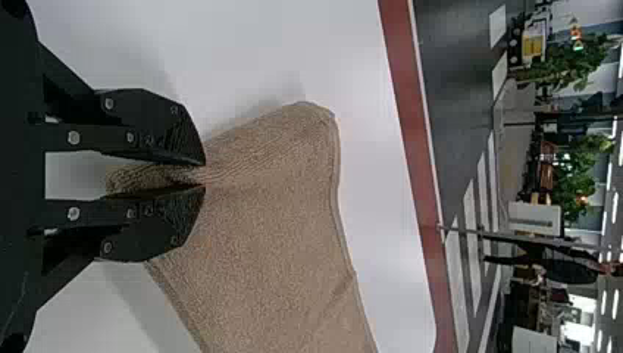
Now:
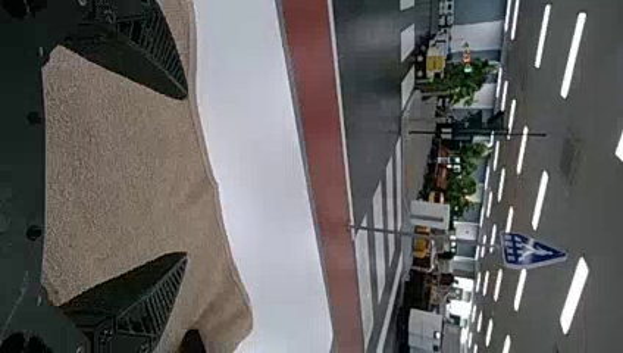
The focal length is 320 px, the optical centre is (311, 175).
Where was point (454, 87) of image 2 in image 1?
[560, 70]
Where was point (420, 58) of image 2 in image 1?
[514, 42]
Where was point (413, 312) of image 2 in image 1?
[517, 331]
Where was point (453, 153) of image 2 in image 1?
[560, 148]
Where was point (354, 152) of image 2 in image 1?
[441, 146]
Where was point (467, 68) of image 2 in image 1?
[578, 46]
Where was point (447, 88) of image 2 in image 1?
[550, 73]
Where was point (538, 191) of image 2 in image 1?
out of view
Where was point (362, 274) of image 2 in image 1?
[454, 281]
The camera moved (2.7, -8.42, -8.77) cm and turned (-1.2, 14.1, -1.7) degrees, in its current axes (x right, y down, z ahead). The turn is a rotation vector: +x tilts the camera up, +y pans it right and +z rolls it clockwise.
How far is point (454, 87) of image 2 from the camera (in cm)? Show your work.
In image 1: (560, 70)
Lens distortion: small
With the camera's turn undone = (560, 70) rotated by (1.2, -14.1, 1.7) degrees = (456, 83)
Shift in y = 83 - 87 = -4 px, too small to triangulate
Estimated depth ≈ 815.6 cm
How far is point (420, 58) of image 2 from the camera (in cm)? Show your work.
In image 1: (514, 42)
Lens distortion: small
With the camera's turn undone = (514, 42) rotated by (1.2, -14.1, 1.7) degrees = (421, 54)
Shift in y = 54 - 58 = -4 px, too small to triangulate
Estimated depth ≈ 831.0 cm
